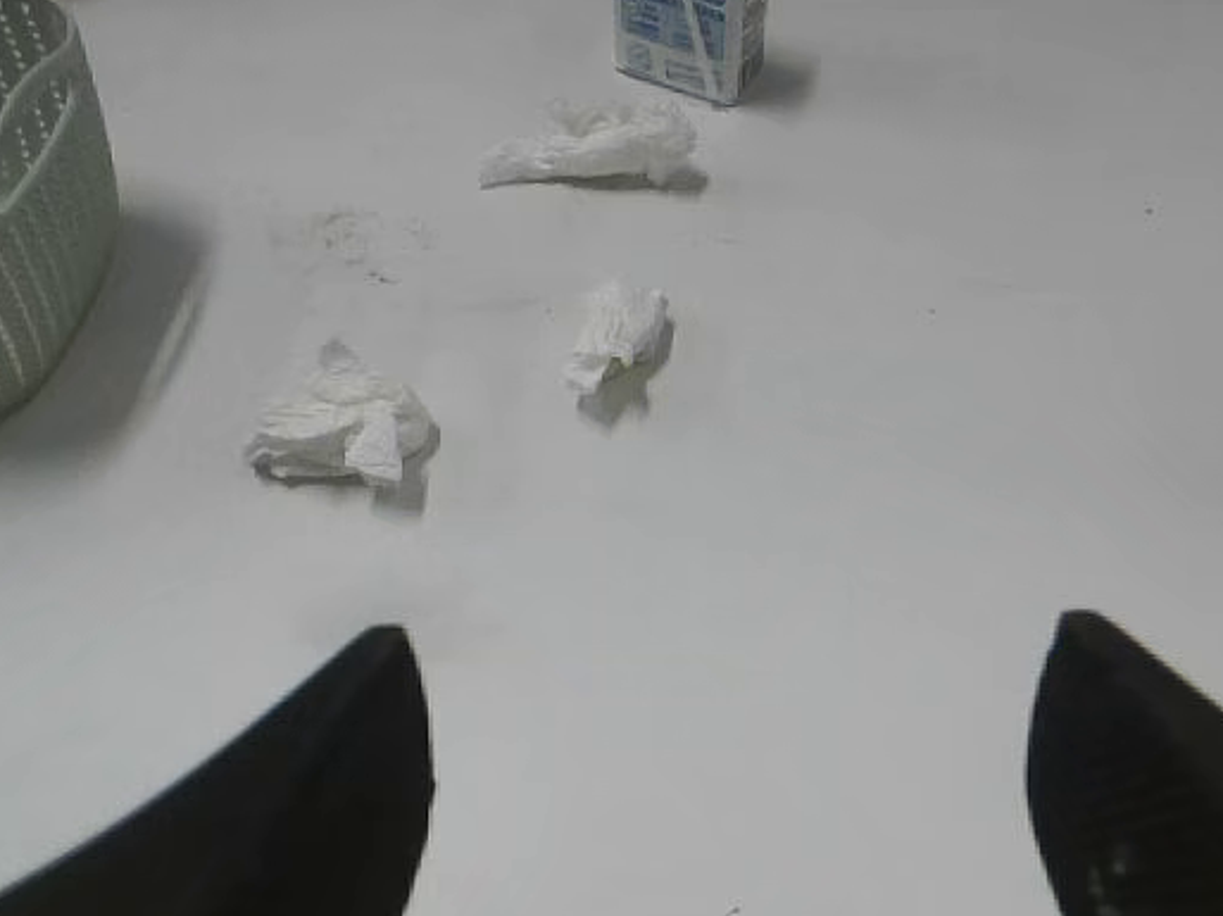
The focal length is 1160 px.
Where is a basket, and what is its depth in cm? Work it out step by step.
Location: (41, 231)
Opposite edges: (51, 1), (51, 369)
Apparent size = 369 − 1 = 368 px
Actual size ≈ 13.5 cm
Distance from the camera = focal length × actual size / apparent size = 1160 × 13.5 / 368 = 42.6 cm
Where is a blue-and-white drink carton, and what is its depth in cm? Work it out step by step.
Location: (691, 13)
Opposite edges: (615, 26), (764, 26)
Apparent size = 764 − 615 = 149 px
Actual size ≈ 7.0 cm
Distance from the camera = focal length × actual size / apparent size = 1160 × 7.0 / 149 = 54.5 cm
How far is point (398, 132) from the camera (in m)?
0.541
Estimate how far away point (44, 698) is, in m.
0.364
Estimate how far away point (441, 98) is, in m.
0.557
